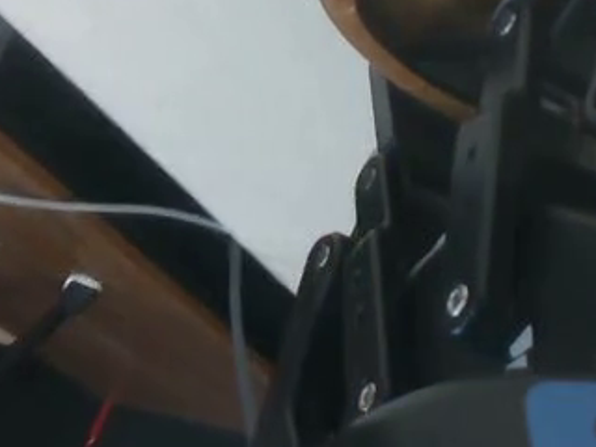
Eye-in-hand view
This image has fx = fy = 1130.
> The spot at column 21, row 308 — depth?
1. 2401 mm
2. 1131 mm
2
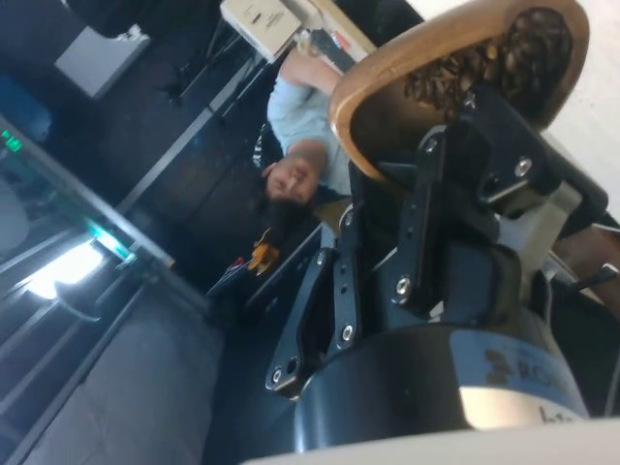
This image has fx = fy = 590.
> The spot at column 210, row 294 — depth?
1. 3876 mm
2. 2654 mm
1
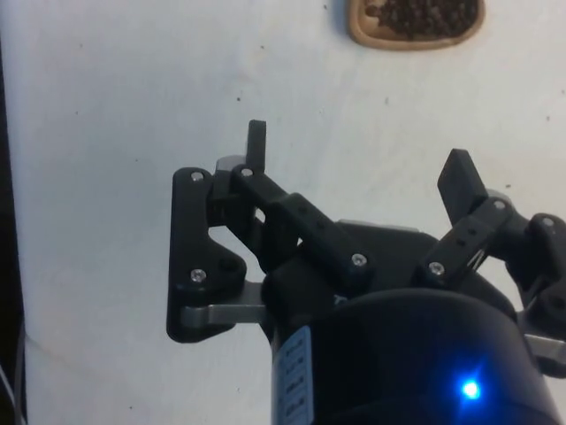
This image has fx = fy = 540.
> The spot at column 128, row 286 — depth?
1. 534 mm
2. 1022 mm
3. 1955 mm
1
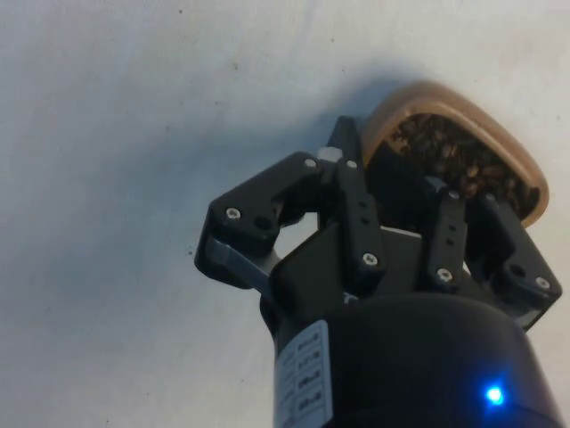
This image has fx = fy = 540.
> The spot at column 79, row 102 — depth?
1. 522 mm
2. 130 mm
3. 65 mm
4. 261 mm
4
